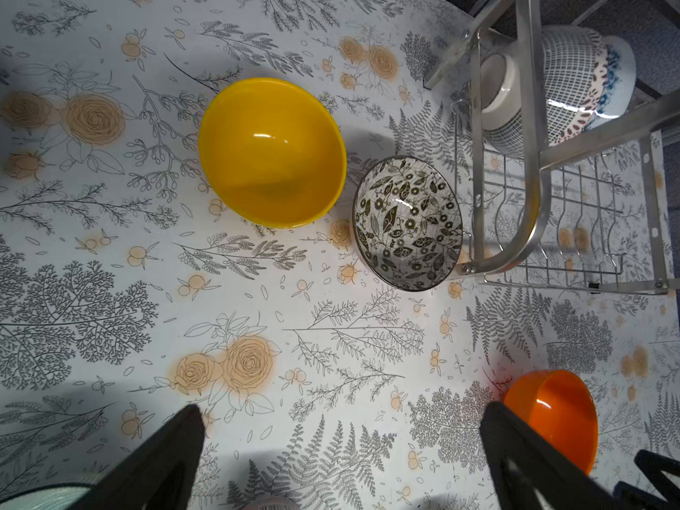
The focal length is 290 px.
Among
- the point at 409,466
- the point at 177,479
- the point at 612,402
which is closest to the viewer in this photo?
the point at 177,479

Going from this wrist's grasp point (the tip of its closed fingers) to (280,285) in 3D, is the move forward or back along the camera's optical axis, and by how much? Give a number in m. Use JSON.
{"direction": "forward", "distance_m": 0.170}

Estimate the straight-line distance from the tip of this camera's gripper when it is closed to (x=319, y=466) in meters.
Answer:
0.210

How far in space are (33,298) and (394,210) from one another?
11.94 inches

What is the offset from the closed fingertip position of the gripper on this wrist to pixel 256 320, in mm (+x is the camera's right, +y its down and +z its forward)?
(-74, 4, 159)

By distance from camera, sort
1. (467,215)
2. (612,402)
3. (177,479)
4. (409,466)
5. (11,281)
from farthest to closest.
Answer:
(612,402), (467,215), (409,466), (11,281), (177,479)

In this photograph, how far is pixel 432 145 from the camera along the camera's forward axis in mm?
356

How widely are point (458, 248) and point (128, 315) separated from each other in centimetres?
28.7

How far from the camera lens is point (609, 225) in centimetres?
48.8

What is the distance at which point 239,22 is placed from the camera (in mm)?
280

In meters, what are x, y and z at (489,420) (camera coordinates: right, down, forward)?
(0.046, 0.047, 0.088)

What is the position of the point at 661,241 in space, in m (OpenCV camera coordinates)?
(0.418, -0.017, 0.373)

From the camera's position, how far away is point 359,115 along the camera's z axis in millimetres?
321

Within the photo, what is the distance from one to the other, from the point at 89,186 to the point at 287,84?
0.558 ft

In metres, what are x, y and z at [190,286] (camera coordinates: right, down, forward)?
(-0.124, 0.024, 0.238)

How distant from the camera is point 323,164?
0.257 metres

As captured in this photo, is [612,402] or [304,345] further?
[612,402]

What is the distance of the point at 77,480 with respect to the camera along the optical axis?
19.8cm

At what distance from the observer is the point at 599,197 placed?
1.595 ft

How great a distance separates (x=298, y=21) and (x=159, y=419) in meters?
0.374

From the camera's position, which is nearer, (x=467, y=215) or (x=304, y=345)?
(x=304, y=345)

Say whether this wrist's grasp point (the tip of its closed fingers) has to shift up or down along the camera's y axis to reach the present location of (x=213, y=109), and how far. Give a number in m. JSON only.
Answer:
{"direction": "up", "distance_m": 0.147}

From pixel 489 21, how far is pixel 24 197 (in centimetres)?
41.8

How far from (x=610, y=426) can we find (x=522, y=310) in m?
0.233

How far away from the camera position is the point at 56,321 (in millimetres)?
203

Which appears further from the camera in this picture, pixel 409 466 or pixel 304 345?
pixel 409 466

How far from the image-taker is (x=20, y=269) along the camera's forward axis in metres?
0.199
